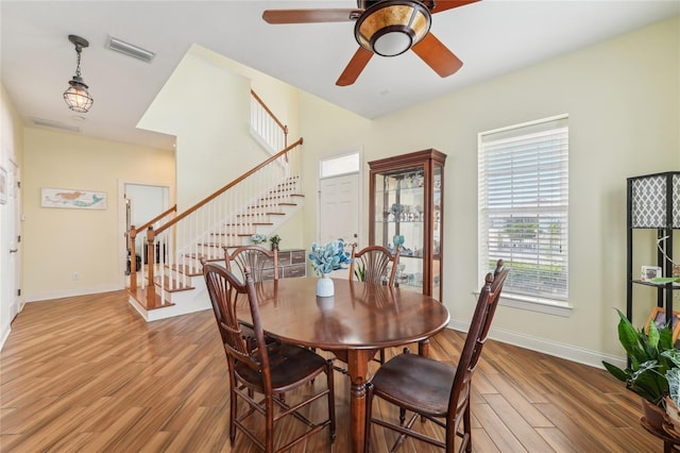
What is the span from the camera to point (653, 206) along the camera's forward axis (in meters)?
2.07

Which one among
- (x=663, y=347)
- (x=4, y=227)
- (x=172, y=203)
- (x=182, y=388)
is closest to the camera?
(x=663, y=347)

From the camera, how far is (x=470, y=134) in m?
3.22

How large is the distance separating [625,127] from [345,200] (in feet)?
10.2

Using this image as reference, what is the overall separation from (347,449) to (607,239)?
2.62 meters

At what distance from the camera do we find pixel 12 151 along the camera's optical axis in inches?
144

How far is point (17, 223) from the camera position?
3.93 metres

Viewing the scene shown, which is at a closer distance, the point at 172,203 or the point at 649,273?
the point at 649,273

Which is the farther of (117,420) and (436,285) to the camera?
(436,285)

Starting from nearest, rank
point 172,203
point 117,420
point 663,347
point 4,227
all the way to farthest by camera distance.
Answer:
1. point 663,347
2. point 117,420
3. point 4,227
4. point 172,203

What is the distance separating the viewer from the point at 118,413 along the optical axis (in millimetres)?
1869

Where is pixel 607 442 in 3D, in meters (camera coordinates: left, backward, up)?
(-1.49, -1.61, -1.21)

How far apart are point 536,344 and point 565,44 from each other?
8.88 feet

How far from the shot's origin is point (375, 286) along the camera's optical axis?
89.1 inches

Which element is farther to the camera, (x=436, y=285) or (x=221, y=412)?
(x=436, y=285)

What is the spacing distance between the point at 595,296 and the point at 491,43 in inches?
92.2

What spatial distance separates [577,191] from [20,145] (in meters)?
7.14

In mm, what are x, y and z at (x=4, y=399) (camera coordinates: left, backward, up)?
(2330, -2002, -1200)

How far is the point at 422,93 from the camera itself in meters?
3.33

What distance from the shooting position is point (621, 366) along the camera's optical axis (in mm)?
2365

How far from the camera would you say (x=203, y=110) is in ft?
17.4

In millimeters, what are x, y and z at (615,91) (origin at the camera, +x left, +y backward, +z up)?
(-2285, -2387, 1114)

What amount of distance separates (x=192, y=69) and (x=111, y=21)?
341 centimetres
